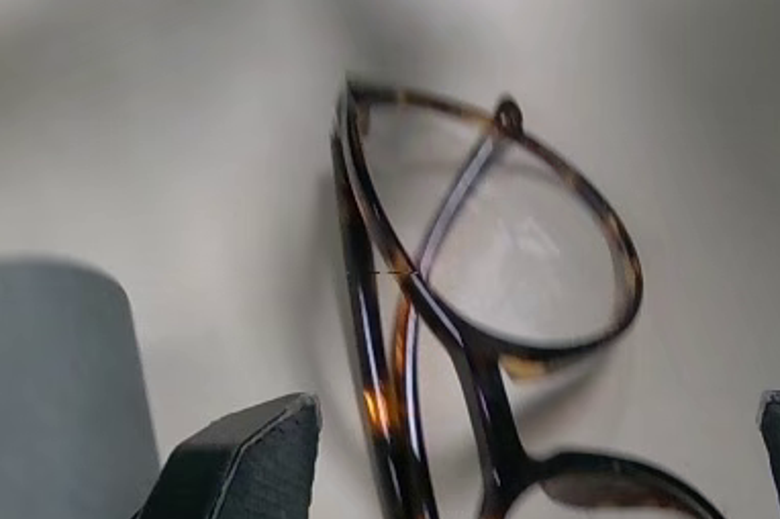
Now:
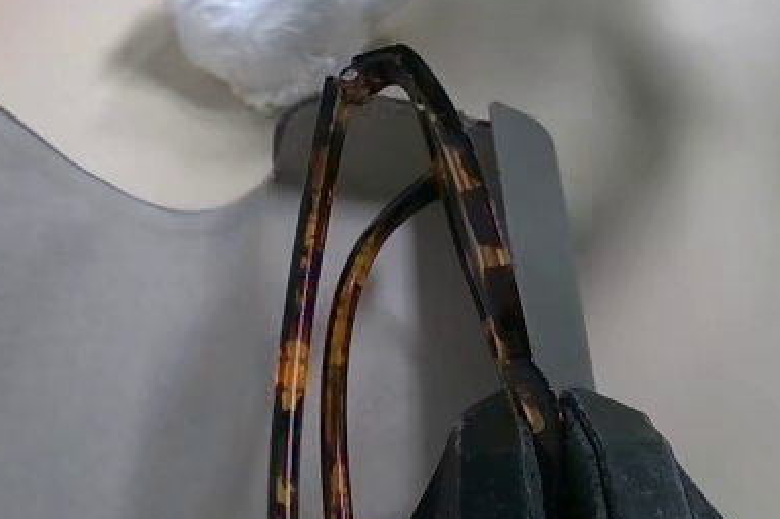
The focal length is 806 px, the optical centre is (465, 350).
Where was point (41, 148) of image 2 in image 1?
out of view
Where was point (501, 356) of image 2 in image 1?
on the gripper
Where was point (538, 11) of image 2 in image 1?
[187, 6]
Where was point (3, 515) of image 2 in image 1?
out of view
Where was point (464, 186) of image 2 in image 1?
moved
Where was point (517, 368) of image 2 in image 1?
on the gripper
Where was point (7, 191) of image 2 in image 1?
out of view
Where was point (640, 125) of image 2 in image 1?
[337, 144]
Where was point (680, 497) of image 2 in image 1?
on the gripper
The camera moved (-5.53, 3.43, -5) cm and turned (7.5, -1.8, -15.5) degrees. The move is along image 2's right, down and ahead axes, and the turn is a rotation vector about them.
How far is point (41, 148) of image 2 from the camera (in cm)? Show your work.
Same point in image 1: out of view, so can't triangulate
Depth ≈ 19.0 cm
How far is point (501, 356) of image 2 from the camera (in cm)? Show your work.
Same point in image 1: it moves with the camera, so can't triangulate
Depth ≈ 9.6 cm
